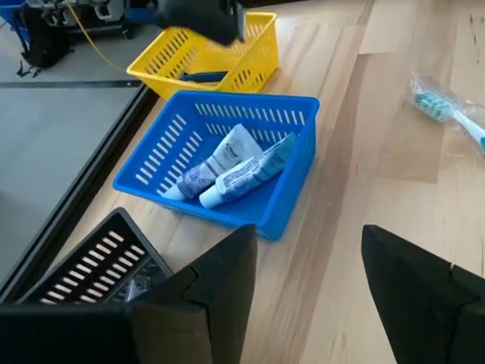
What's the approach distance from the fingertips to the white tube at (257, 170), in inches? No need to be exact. 7 in.
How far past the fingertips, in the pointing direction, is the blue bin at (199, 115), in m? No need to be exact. 0.23 m.
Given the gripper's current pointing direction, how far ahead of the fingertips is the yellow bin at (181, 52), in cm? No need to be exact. 35 cm.
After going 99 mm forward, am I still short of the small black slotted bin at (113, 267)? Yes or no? Yes.
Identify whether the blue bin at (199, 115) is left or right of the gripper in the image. Left.
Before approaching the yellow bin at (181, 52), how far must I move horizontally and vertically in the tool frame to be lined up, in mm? Left: 139 mm, up: 73 mm.
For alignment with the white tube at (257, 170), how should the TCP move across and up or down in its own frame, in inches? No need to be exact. Left: 1 in, down: 1 in.
